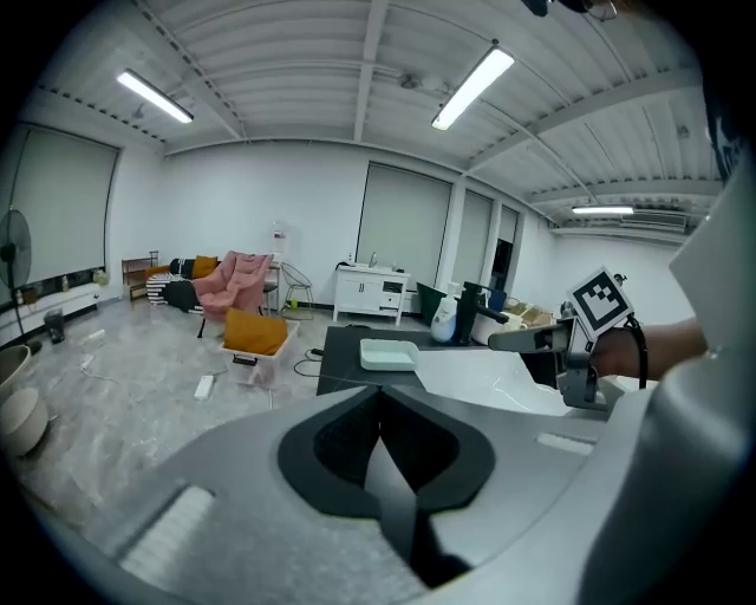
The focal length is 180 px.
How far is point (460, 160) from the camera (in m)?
2.43
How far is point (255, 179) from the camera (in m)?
2.16
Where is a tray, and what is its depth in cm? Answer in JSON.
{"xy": [386, 353], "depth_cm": 38.3}
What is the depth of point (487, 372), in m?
0.37
